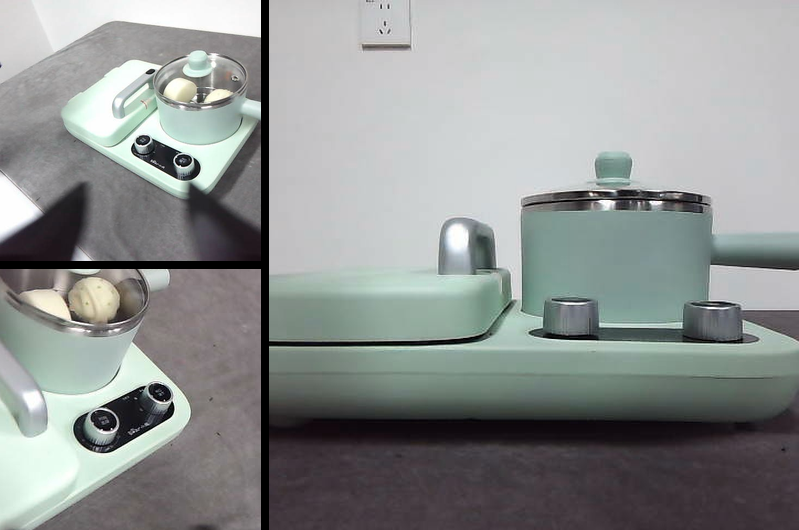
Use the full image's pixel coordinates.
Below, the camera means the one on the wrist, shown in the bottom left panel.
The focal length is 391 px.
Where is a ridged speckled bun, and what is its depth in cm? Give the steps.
Pixel: (92, 297)
Endpoints: (68, 300), (119, 300)
Apparent size = 119 - 68 = 51 px
Actual size: about 5.4 cm
Depth = focal length * actual size / apparent size = 391 * 5.4 / 51 = 41.4 cm
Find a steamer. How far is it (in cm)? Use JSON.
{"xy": [61, 350], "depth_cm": 36.1}
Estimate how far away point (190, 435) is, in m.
0.51
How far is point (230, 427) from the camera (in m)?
0.54
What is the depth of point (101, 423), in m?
0.38
